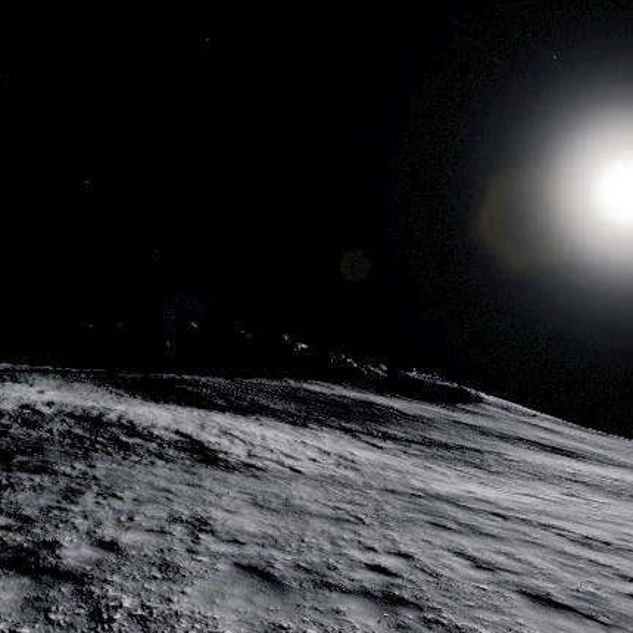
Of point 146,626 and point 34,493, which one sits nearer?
point 146,626

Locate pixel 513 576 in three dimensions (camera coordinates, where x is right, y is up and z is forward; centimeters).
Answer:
(311, -420, 813)

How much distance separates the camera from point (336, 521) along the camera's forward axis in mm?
10221

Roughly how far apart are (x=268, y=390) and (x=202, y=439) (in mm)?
26366

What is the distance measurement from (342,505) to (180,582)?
648 cm

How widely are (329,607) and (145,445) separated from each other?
14.1m

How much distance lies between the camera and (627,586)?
8.51 m

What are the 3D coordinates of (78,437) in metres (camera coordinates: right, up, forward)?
(-9.24, -4.77, 17.82)

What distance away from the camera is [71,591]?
5.55 m

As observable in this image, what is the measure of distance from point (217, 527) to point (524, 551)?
6.07m

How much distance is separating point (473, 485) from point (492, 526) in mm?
8763

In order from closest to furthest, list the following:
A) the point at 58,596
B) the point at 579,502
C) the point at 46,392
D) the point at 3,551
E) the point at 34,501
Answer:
the point at 58,596, the point at 3,551, the point at 34,501, the point at 579,502, the point at 46,392

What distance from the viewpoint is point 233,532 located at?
849 cm

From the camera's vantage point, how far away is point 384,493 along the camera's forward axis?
579 inches

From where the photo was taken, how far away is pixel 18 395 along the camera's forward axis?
25.6m

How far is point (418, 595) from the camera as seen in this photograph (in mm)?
6686

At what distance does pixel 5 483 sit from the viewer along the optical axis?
10366 millimetres

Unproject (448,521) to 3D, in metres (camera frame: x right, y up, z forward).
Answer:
(3.06, -4.91, 11.82)

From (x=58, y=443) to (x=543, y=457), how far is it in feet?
114

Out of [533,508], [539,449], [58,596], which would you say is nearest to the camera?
[58,596]

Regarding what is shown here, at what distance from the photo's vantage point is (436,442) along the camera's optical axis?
35.1 metres

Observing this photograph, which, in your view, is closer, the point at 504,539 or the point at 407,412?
the point at 504,539

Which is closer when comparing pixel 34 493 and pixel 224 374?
pixel 34 493
